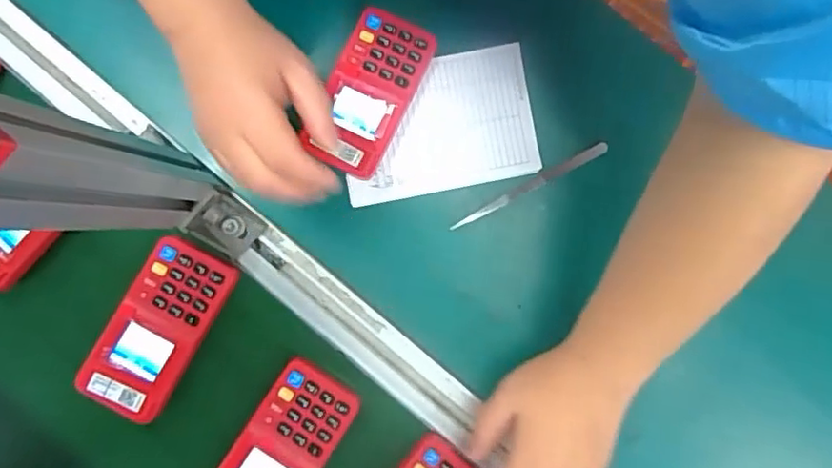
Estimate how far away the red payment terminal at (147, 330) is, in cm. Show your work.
Opposite edges: (205, 250), (109, 410)
Physical size across the line of sight ≈ 13.7 cm
Size in pixels = √((205 − 109)² + (410 − 250)²) = 187 px
Focal length ≈ 620 px
Depth = focal length × physical size / size in pixels = 620 × 13.7 / 187 = 45.4 cm
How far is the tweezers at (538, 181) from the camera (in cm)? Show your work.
Opposite edges: (450, 227), (607, 144)
Physical size across the line of sight ≈ 13.7 cm
Size in pixels = √((607 − 450)² + (227 − 144)²) = 178 px
Depth = focal length × physical size / size in pixels = 620 × 13.7 / 178 = 47.7 cm
